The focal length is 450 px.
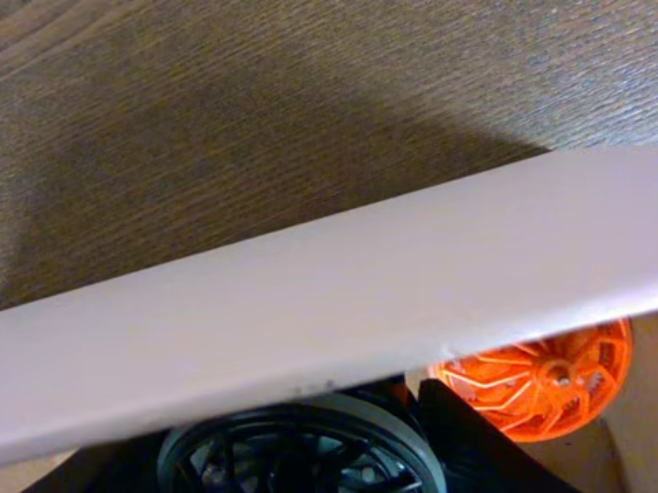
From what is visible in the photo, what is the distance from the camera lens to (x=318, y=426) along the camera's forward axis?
75 millimetres

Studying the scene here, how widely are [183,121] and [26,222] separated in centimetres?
6.0

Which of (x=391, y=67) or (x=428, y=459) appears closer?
(x=428, y=459)

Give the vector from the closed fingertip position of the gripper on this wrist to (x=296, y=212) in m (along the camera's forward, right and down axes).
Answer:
(0.039, -0.003, -0.044)

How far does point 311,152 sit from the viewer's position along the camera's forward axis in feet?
0.430

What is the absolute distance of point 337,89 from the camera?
128mm

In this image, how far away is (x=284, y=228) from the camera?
0.443ft

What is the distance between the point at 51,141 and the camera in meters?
0.130

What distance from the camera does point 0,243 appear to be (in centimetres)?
13.5

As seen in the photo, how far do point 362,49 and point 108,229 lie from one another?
9.3 cm

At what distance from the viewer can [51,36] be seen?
0.125 m

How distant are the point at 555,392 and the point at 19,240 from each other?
0.532 feet

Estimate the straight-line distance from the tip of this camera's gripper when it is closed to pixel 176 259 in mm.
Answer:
64

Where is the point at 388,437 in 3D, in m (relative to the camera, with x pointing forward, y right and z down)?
(0.076, 0.010, 0.033)

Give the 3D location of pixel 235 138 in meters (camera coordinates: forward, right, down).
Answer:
(0.130, -0.028, -0.032)

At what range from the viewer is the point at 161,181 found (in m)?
0.132

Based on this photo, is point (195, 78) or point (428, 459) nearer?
point (428, 459)

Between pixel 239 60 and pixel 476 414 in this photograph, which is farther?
pixel 239 60

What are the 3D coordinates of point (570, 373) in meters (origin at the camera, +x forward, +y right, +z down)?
(0.114, 0.061, 0.032)

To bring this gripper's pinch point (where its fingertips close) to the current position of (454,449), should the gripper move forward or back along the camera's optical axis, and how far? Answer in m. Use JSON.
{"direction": "back", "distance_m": 0.021}

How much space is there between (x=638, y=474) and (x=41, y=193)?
0.201m

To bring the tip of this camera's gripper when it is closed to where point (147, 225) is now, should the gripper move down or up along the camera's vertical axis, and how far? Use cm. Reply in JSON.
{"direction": "up", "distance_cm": 4.1}

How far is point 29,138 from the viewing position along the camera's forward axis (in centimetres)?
13.0

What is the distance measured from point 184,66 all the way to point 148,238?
5.3cm

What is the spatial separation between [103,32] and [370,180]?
89 millimetres
